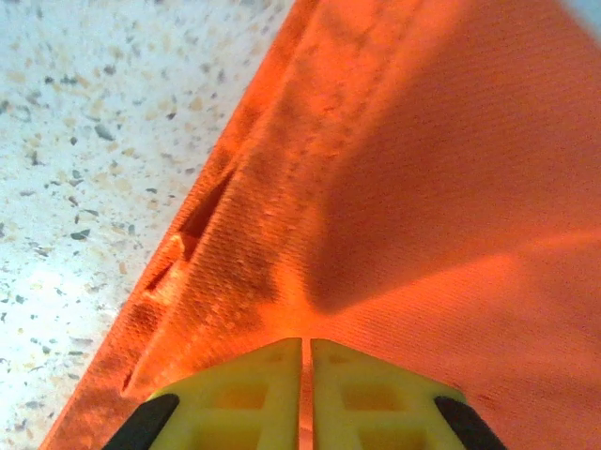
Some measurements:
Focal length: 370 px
The depth of the t-shirt @ (441, 169) is 3.8 inches.
Comparing pixel (253, 59) and pixel (254, 427), the more distant object is pixel (253, 59).
The front-to-back separation from pixel (330, 16) back to pixel (587, 162) is 0.8 inches.
Between pixel (120, 141) and pixel (522, 267), the one that lies farther from the camera is pixel (522, 267).
